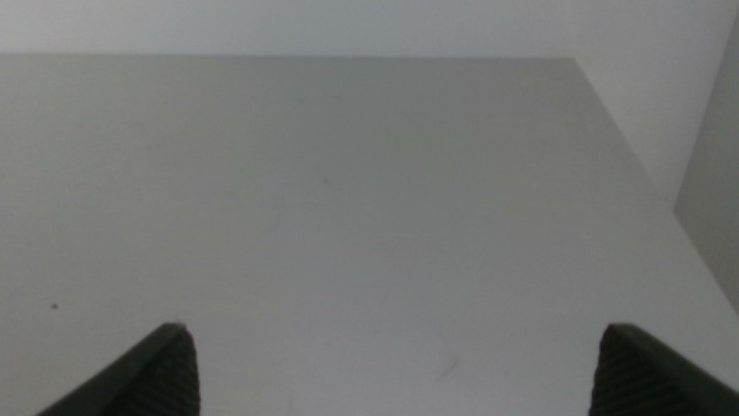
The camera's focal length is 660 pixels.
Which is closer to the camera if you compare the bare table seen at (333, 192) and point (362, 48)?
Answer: The bare table seen at (333, 192) is closer.
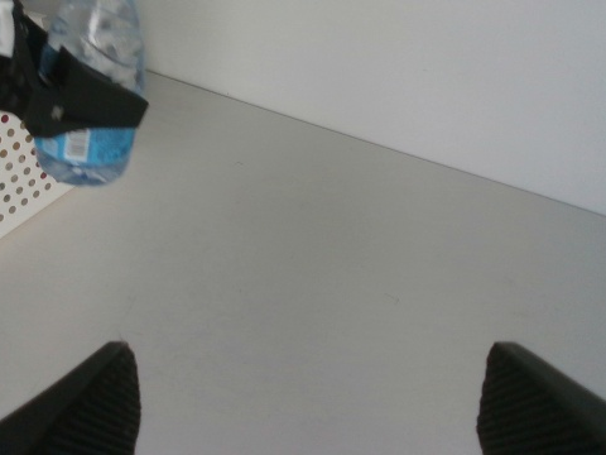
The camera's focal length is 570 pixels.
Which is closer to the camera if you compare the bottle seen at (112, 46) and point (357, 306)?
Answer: The bottle seen at (112, 46) is closer.
